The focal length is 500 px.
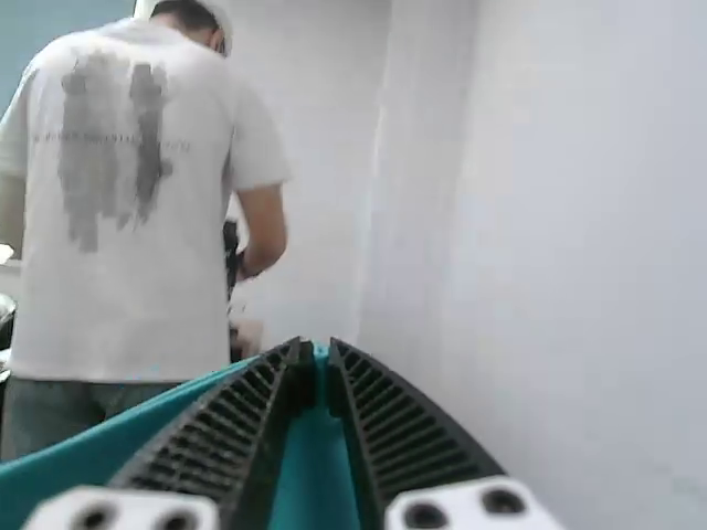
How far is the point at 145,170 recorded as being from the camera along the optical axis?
32.58 inches

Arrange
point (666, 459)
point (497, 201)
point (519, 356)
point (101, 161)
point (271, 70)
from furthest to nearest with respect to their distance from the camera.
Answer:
point (271, 70), point (497, 201), point (519, 356), point (101, 161), point (666, 459)

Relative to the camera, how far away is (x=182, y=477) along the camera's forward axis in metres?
0.082

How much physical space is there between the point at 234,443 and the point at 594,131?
3.178 feet

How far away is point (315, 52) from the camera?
214.2cm

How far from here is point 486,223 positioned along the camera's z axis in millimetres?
1175

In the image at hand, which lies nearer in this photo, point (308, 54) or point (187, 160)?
point (187, 160)

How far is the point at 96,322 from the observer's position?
834 mm

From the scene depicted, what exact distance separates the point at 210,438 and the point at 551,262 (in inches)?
37.89

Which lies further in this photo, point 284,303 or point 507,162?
point 284,303

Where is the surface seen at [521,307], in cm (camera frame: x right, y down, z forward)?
(35.4, 9.5, 102.2)

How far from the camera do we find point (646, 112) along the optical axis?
2.623 feet

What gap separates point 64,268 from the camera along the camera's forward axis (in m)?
0.826

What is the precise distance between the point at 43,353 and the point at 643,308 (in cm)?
95.2

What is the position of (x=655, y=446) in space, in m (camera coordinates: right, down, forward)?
(0.432, 0.261, 0.706)

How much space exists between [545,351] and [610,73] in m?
0.510

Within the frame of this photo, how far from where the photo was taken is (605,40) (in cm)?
90.3

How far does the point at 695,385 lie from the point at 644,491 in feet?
0.568

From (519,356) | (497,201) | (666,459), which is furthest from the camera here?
(497,201)

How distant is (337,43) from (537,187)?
4.697 feet

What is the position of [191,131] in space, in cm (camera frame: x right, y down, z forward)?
(-26.2, -21.6, 84.5)

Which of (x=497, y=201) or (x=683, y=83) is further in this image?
(x=497, y=201)

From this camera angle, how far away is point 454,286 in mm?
1272
